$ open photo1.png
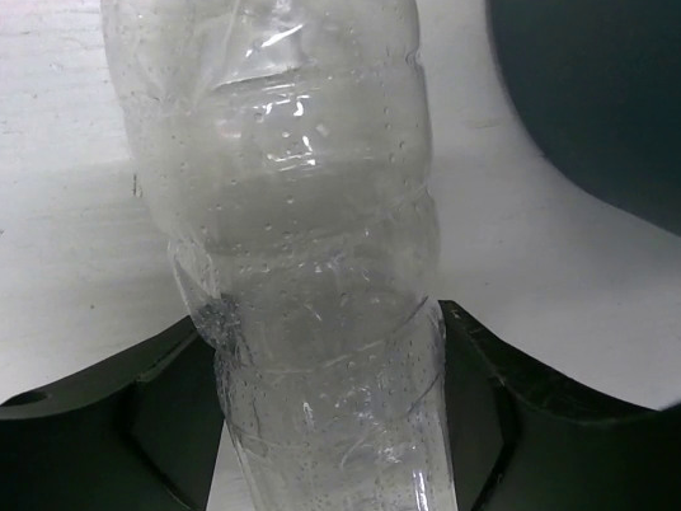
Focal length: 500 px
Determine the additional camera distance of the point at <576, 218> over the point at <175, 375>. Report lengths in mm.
about 67mm
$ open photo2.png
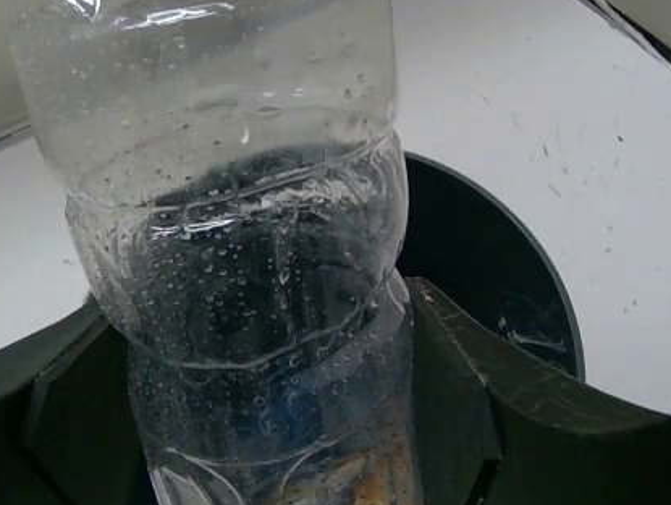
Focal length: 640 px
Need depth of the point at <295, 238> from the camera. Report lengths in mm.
about 119mm
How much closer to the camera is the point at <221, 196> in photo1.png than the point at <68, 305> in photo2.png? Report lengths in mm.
402mm
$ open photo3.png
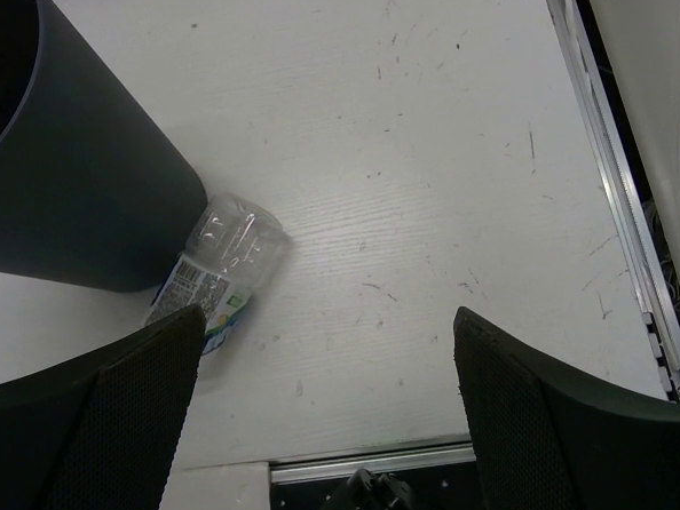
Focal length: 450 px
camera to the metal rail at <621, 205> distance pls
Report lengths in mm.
about 419mm
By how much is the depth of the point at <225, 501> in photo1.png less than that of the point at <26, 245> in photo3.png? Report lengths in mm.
86mm
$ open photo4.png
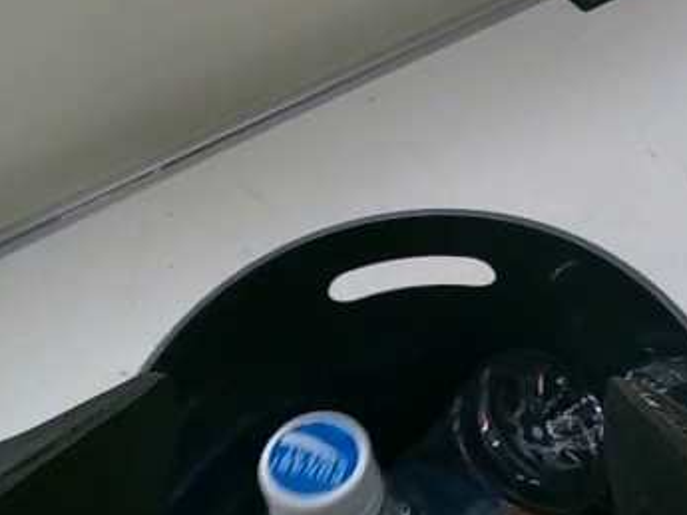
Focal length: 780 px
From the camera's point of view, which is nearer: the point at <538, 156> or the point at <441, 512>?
the point at <441, 512>
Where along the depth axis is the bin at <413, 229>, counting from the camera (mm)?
about 280mm
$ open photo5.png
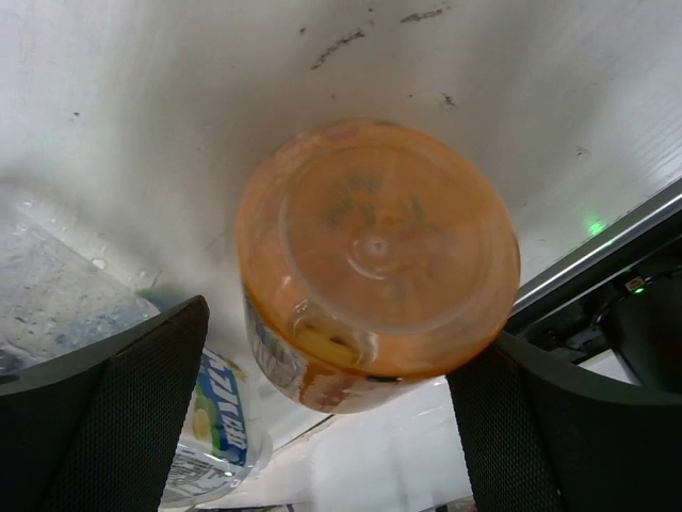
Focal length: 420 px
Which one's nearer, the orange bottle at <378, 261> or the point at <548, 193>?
the orange bottle at <378, 261>
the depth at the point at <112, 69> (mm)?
about 100mm
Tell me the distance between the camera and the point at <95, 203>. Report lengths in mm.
about 130mm
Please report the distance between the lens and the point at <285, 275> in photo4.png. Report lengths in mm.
about 288mm
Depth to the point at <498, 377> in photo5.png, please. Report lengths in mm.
about 95mm
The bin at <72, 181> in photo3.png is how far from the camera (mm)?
about 269mm
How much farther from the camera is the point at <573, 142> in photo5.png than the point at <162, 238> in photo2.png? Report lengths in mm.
22mm
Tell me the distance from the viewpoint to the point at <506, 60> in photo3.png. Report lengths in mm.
about 463mm
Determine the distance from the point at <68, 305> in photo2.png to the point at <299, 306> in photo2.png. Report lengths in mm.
about 467mm
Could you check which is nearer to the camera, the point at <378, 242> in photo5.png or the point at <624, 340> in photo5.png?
the point at <378, 242> in photo5.png
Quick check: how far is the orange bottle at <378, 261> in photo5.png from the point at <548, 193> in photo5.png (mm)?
about 102mm
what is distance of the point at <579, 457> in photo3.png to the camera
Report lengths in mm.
about 66mm
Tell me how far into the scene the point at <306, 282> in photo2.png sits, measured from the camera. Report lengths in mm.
about 119mm
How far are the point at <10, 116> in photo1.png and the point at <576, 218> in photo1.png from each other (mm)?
about 171mm
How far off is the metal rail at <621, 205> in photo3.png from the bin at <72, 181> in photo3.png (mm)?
about 452mm
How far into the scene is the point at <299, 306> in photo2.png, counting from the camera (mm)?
about 118mm
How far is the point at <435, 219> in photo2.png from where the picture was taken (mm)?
about 287mm
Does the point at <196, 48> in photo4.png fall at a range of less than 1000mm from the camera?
yep
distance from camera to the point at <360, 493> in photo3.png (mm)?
about 260mm
